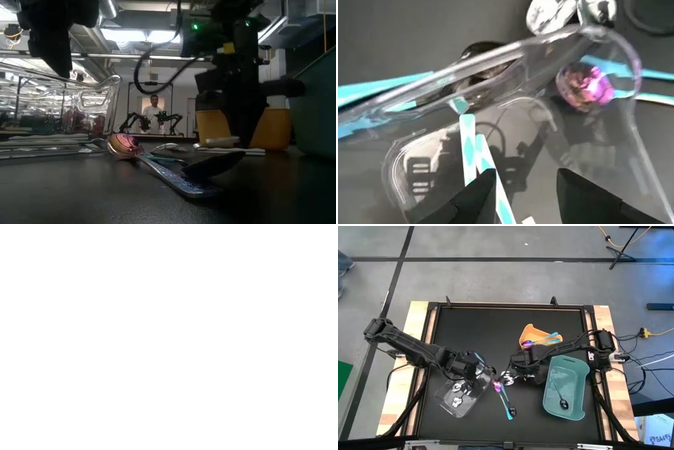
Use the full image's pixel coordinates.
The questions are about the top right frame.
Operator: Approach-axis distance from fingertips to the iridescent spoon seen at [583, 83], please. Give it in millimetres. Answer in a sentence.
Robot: The gripper's remaining advance to be level with the iridescent spoon seen at [583, 83] is 117 millimetres.
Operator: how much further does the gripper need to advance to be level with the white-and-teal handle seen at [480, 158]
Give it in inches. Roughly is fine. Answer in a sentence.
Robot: Measured along the approach axis, the fingertips are short of the white-and-teal handle seen at [480, 158] by 4 inches.
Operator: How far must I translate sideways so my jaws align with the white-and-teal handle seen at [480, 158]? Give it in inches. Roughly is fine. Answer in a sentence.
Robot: Taken left-right from the claw, the white-and-teal handle seen at [480, 158] is located 1 inch to the left.
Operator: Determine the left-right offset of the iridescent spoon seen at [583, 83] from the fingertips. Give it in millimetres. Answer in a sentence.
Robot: The lateral offset of the iridescent spoon seen at [583, 83] from the gripper fingertips is 57 millimetres to the right.
